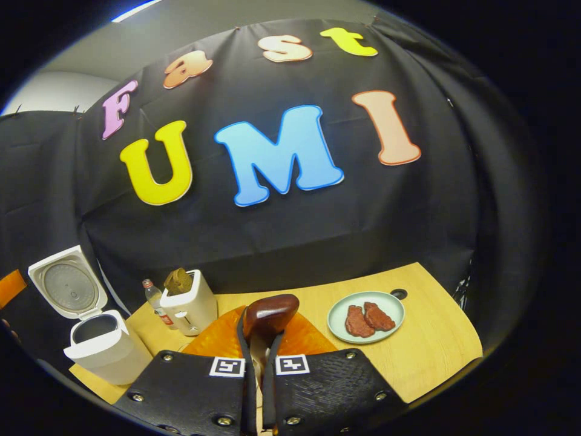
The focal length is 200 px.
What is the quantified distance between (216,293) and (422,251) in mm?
845

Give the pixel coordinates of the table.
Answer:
(433, 352)

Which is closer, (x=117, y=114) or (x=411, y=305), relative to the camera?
(x=411, y=305)

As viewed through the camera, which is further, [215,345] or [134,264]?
[134,264]

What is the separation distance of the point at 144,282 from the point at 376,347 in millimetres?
665

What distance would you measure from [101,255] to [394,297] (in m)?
1.193

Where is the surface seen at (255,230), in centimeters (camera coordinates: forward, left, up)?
(62.6, 11.5, -4.6)

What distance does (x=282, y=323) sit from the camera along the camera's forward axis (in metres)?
0.088

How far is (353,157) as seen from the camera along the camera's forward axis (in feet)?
1.838

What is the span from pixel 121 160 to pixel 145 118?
0.225 metres

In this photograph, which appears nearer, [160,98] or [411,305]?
[411,305]

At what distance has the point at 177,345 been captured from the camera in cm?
39.5

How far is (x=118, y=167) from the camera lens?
552mm

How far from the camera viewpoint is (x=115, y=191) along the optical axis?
57.1 cm

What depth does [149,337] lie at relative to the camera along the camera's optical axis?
1.351 ft

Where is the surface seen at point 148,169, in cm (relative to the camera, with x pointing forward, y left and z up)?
(57.3, 53.0, 22.0)

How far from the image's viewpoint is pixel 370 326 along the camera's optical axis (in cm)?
39.1

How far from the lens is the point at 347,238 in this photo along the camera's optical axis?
62.2 centimetres
